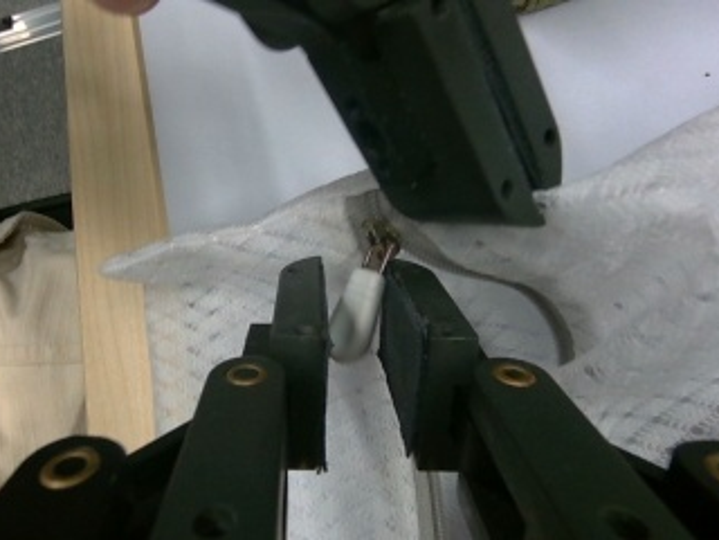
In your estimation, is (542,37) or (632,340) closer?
(632,340)

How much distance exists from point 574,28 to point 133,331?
0.178 m

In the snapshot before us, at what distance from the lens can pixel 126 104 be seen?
0.191m

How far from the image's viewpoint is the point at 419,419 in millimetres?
68

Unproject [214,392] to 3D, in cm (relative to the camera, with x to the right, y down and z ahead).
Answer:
(-1.7, 1.4, 5.6)

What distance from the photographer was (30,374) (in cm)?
18.7

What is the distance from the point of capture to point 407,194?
0.080 metres

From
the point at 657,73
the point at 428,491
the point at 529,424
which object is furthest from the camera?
the point at 657,73

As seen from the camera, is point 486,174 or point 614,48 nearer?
point 486,174

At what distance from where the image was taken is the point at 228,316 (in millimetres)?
132

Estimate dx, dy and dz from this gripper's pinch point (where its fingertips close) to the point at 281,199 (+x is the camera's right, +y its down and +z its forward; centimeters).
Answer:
(-2.2, -2.9, 4.0)

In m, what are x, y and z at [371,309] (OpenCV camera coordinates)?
(0.002, 0.008, 0.095)

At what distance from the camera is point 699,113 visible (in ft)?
0.501

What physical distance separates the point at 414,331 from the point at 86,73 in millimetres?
201

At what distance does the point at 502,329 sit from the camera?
5.32 inches

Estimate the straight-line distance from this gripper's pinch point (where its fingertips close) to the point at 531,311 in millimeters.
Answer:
54

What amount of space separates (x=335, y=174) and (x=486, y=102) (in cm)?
9.1

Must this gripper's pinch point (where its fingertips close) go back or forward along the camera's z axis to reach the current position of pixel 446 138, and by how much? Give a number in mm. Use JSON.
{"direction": "back", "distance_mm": 44}

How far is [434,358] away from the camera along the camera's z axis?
0.065 m

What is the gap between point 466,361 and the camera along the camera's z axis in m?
0.066

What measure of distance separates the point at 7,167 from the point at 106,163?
1056 millimetres

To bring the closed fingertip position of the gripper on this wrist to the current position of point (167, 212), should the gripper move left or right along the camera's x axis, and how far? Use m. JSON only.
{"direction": "left", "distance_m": 0.061}

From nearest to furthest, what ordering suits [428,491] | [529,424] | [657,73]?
1. [529,424]
2. [428,491]
3. [657,73]

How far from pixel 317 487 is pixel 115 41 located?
19.6cm

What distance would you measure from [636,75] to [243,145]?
125 millimetres

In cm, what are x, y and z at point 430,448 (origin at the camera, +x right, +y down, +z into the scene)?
(1.0, 2.5, 7.0)

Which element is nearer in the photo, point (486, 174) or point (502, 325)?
point (486, 174)
